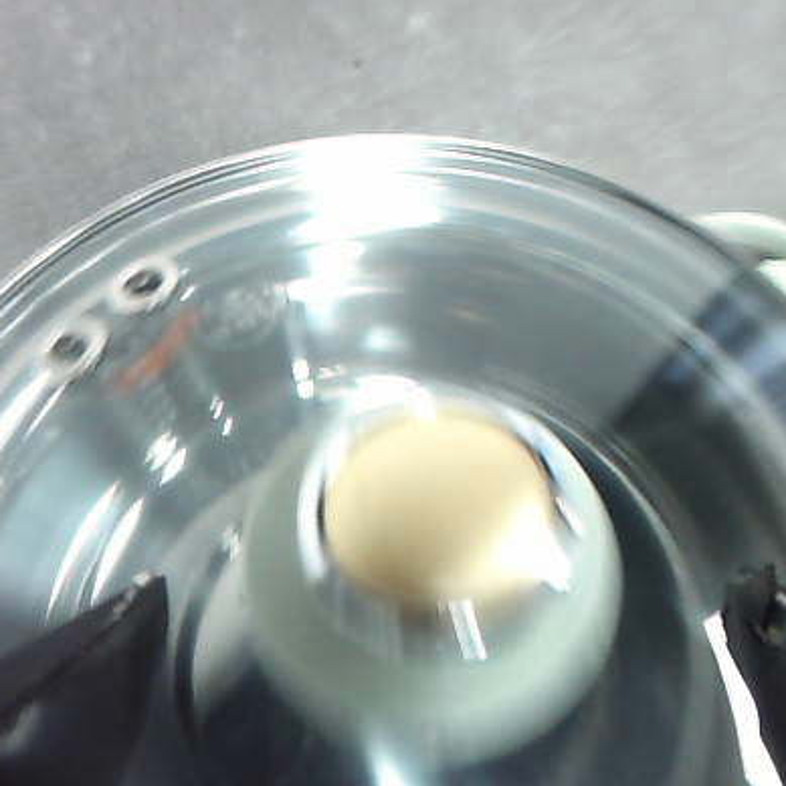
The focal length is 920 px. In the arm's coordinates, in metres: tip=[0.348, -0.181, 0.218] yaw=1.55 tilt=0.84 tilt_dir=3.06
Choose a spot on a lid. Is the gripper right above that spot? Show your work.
Lid: pixel (447, 427)
Going straight down, the gripper lands at: (445, 629)
Gap right in the picture ≈ 0.000 m
Gap up in the picture ≈ 0.034 m
Picture right, in the arm's axes = (cos(yaw), sin(yaw)) = (cos(1.55), sin(1.55)) = (0.021, 1.000)
Picture up, in the arm's axes = (-sin(yaw), cos(yaw)) = (-1.000, 0.021)
Move = gap right × picture right + gap up × picture up = 0.000 × (0.021, 1.000) + 0.034 × (-1.000, 0.021) = (-0.034, 0.001) m
Target = tip + move = (0.348, -0.181) + (-0.034, 0.001) = (0.314, -0.180) m
Length of the move = √((-0.034)² + 0.001²) = 0.034 m
Lined up (within 0.02 m)? 0.034 ≥ 0.02, so no
